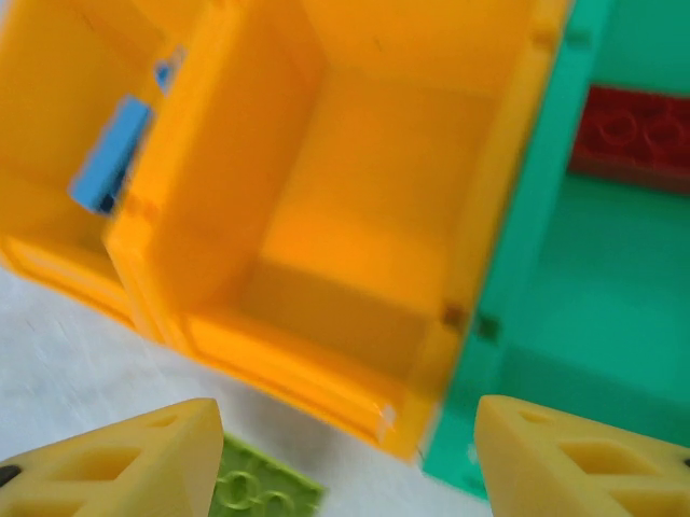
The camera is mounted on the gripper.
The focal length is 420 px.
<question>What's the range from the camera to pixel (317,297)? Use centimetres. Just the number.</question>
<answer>20.9</answer>
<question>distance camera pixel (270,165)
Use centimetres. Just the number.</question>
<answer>20.6</answer>
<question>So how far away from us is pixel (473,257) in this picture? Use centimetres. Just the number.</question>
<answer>12.0</answer>
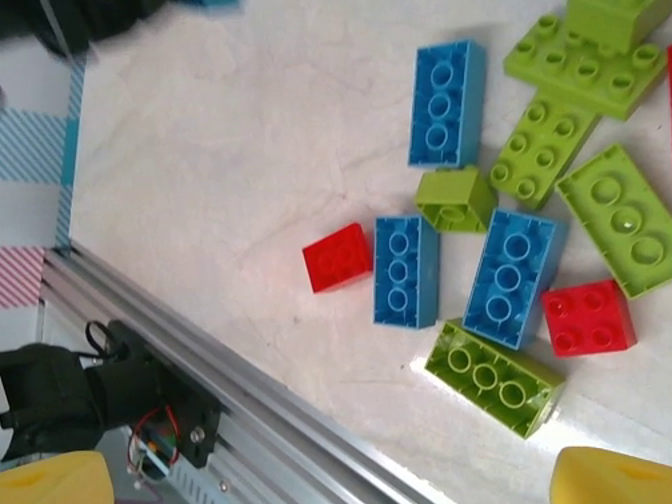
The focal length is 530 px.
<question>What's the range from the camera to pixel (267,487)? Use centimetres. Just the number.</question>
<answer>41.0</answer>
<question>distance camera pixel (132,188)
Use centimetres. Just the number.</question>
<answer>53.9</answer>
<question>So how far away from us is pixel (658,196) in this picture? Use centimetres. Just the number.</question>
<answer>23.0</answer>
